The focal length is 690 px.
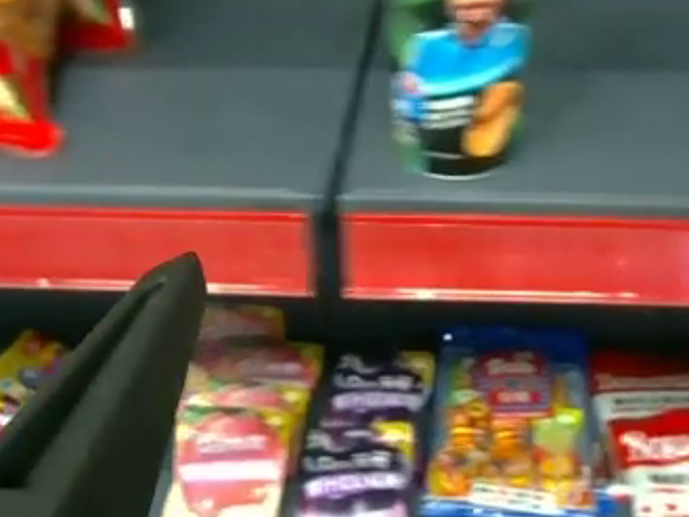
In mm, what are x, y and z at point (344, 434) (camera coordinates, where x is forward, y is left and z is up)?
(693, -2, -180)

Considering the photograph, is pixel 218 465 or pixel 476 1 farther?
pixel 218 465

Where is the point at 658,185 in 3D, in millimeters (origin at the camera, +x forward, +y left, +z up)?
(311, -148, 35)

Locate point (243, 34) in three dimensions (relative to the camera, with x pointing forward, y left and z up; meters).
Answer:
(0.488, 0.065, 0.150)

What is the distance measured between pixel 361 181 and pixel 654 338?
54.3 cm

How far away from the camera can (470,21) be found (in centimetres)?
28.3

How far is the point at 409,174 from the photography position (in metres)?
0.335

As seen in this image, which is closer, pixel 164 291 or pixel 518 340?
pixel 164 291

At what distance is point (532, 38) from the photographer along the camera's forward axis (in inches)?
17.77

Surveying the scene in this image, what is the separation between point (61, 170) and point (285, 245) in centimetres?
12.5

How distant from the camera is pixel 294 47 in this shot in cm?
46.5

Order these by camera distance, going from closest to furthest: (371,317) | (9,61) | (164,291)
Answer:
(164,291) → (9,61) → (371,317)

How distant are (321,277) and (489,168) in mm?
95

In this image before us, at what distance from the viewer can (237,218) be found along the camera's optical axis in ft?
1.074

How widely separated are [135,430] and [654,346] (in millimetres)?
749

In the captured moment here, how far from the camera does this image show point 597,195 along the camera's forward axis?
1.010 ft

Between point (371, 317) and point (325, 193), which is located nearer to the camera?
point (325, 193)

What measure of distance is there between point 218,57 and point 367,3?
0.124 metres

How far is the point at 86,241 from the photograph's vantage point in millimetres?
346

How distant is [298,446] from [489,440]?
191 mm

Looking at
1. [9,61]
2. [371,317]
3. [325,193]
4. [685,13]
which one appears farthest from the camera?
[371,317]

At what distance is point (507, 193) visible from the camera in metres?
0.314

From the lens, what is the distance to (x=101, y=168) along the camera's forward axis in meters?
0.362
